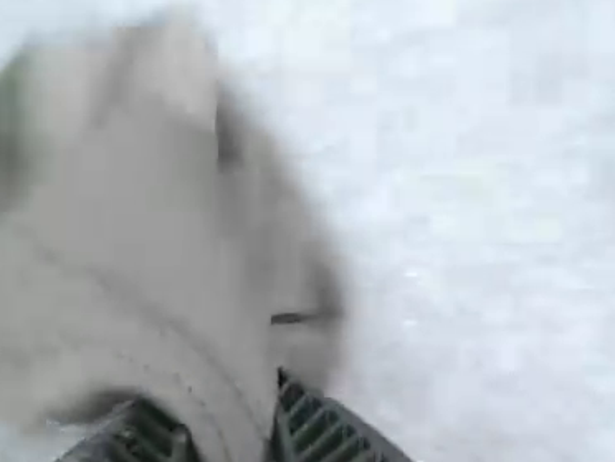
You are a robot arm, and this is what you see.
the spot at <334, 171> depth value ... 35 centimeters
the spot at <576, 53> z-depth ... 41 centimeters
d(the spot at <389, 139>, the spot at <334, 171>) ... 3 centimeters
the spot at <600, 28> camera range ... 41 centimeters
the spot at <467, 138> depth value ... 38 centimeters
